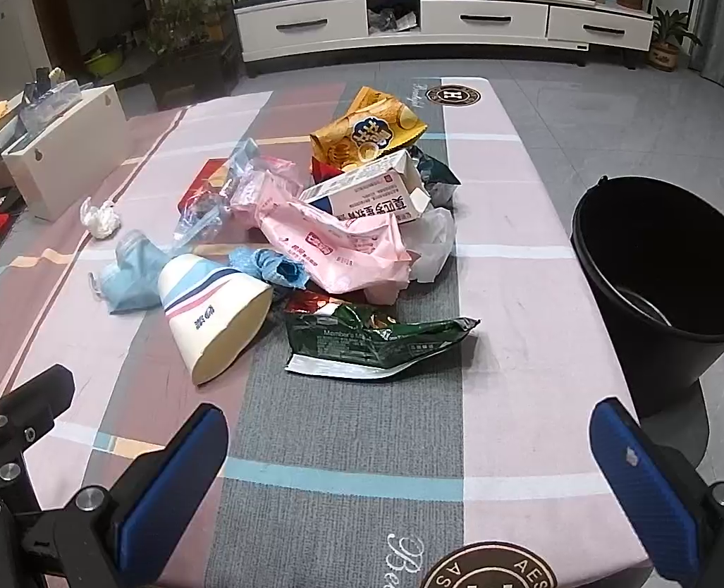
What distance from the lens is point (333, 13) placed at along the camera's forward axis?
1.640 meters

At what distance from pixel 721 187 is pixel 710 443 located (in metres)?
0.984

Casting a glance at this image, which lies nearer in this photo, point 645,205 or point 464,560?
point 464,560

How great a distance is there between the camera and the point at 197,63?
162.2cm

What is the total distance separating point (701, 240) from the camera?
0.380 m

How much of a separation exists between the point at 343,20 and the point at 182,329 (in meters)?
1.845

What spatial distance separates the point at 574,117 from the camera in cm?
137.3

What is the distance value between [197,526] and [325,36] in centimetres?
198.6

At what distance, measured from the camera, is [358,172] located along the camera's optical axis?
1.059 feet

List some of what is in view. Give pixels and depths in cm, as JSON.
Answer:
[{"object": "yellow chip bag", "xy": [369, 134], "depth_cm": 42.3}, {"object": "black bin", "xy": [665, 275], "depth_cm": 43.1}, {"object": "white carton", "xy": [369, 194], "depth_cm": 31.1}, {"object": "green snack bag", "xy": [376, 345], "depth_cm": 28.2}, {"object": "white paper cup", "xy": [213, 317], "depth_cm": 30.2}, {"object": "pink plastic bag", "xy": [340, 247], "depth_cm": 29.7}]

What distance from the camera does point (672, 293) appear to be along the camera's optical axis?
1.408ft

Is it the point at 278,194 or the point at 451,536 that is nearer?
the point at 451,536

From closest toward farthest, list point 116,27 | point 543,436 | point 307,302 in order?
point 543,436
point 307,302
point 116,27

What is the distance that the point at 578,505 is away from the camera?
0.718 feet

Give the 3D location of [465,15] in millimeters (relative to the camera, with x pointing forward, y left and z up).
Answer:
(1620, -434, 1258)

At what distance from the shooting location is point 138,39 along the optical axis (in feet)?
9.574

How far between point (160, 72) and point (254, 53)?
0.458 meters

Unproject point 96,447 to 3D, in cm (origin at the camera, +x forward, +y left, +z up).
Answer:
(28.1, 21.4, -12.1)
